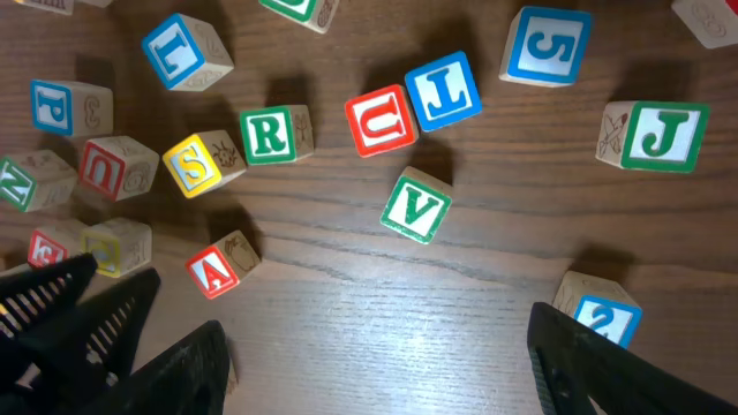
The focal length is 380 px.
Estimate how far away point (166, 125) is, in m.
0.25
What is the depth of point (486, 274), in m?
0.23
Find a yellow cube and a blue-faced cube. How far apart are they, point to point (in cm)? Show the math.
Yellow cube: at (203, 161), depth ~ 21.7 cm
Blue-faced cube: at (188, 57), depth ~ 20.2 cm
Difference in the image plane ~ 5.5 cm
Depth difference = 21.7 - 20.2 = 1.5 cm
Distance = sqrt(difference in the image plane**2 + depth difference**2) = sqrt(5.5**2 + 1.5**2) = 5.7 cm
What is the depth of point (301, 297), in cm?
26.2
